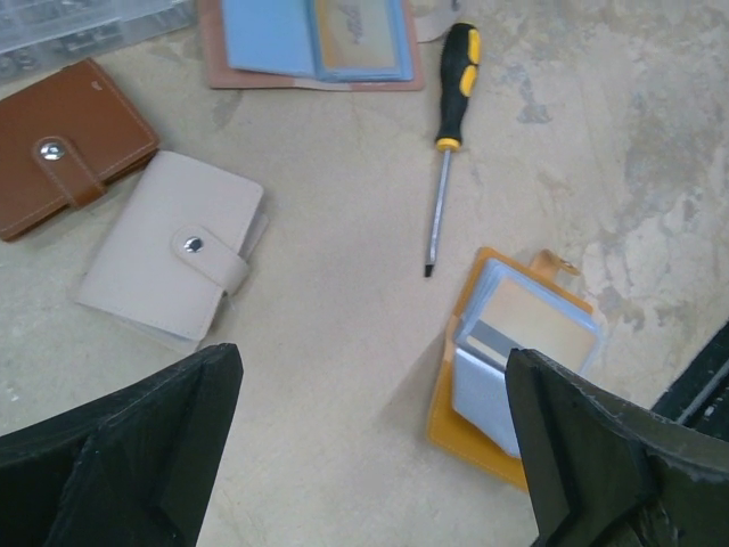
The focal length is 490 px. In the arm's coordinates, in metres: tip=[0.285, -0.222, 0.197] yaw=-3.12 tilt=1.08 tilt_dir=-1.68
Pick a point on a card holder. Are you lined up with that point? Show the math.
Card holder: at (30, 158)
Spot straight below the gripper: (316, 375)
Offset right in the image ≈ -0.170 m
Offset up in the image ≈ 0.119 m
Image right, in the arm's axes = (cos(yaw), sin(yaw)) = (cos(-3.12), sin(-3.12)) = (-1.000, -0.022)
Image up, in the arm's axes = (-sin(yaw), cos(yaw)) = (0.022, -1.000)
Move = offset right × image right + offset up × image up = -0.170 × (-1.000, -0.022) + 0.119 × (0.022, -1.000) = (0.173, -0.115) m
New position = tip + move = (0.285, -0.222) + (0.173, -0.115) = (0.458, -0.337) m
Distance to move = √(0.173² + (-0.115)²) = 0.208 m
Lined up (within 0.02 m)? 0.208 ≥ 0.02, so no
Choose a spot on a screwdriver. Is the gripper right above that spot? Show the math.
Screwdriver: at (463, 42)
Spot straight below the gripper: (316, 375)
Offset right in the image ≈ 0.096 m
Offset up in the image ≈ 0.245 m
Image right, in the arm's axes = (cos(yaw), sin(yaw)) = (cos(-3.12), sin(-3.12)) = (-1.000, -0.022)
Image up, in the arm's axes = (-sin(yaw), cos(yaw)) = (0.022, -1.000)
Move = offset right × image right + offset up × image up = 0.096 × (-1.000, -0.022) + 0.245 × (0.022, -1.000) = (-0.091, -0.247) m
New position = tip + move = (0.285, -0.222) + (-0.091, -0.247) = (0.194, -0.469) m
Distance to move = √((-0.091)² + (-0.247)²) = 0.263 m
Lined up (within 0.02 m)? 0.263 ≥ 0.02, so no
